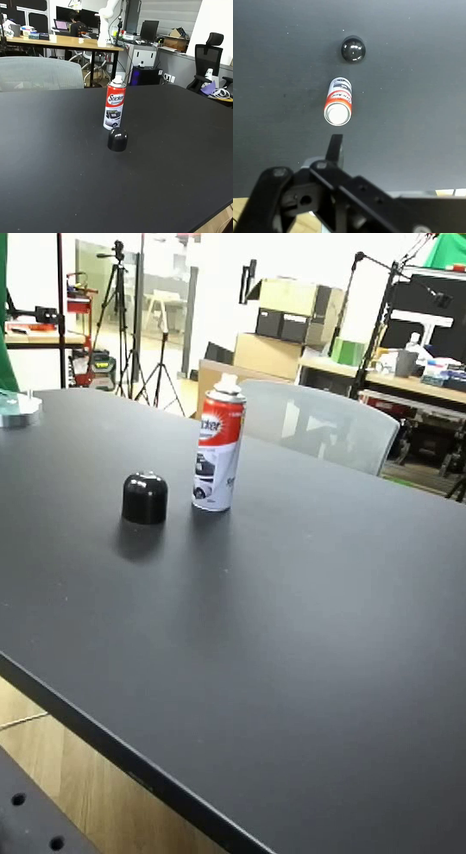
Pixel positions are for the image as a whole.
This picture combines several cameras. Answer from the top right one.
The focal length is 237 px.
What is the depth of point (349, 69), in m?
0.56
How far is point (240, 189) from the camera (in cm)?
71.8
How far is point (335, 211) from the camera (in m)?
0.10
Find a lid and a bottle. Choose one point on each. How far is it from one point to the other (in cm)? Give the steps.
Lid: pixel (353, 50), depth ≈ 49.3 cm
Bottle: pixel (339, 97), depth ≈ 46.0 cm
Difference across the image ≈ 10.4 cm
Depth difference = 49.3 - 46.0 = 3.3 cm
Distance = √(difference across the image² + depth difference²) = √(10.4² + 3.3²) = 10.9 cm
